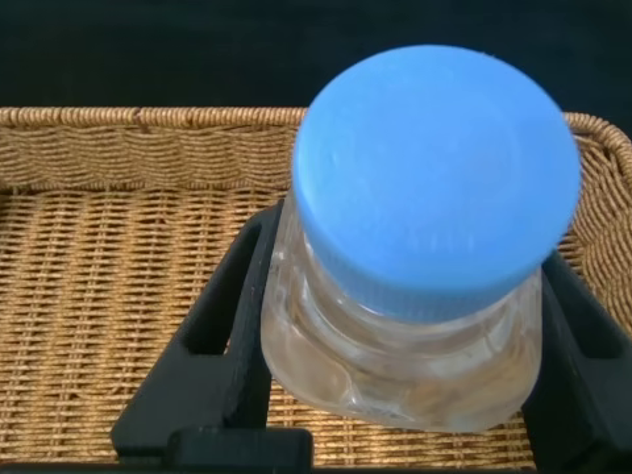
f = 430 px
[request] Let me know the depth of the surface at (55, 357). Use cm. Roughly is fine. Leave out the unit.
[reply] 24
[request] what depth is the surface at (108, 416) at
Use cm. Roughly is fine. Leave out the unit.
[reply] 23
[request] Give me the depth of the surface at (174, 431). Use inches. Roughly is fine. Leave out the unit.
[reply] 3
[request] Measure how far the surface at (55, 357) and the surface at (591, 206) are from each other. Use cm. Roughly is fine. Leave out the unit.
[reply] 31
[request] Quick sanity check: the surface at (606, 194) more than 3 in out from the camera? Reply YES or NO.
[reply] YES
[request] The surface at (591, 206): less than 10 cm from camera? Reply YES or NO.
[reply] NO
